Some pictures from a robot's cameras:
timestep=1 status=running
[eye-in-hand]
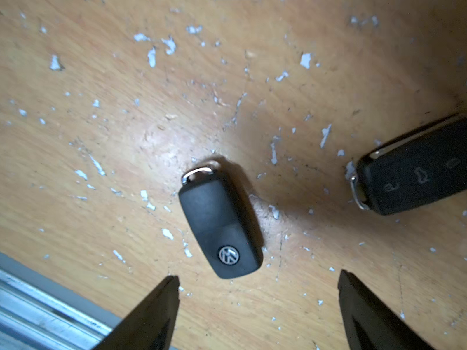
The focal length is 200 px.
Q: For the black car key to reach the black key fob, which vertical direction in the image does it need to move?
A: Down.
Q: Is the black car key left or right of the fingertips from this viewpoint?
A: Right.
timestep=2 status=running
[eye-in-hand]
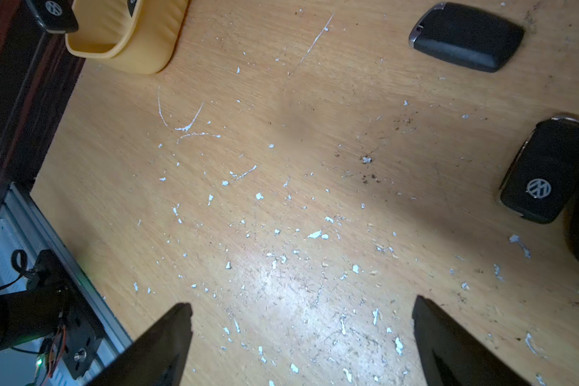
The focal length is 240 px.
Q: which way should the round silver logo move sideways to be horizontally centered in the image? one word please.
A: Left.
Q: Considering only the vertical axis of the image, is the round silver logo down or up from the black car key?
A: Down.
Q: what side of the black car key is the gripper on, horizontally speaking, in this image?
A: Left.
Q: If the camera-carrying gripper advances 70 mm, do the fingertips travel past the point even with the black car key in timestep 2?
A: No.
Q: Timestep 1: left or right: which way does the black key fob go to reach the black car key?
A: Right.
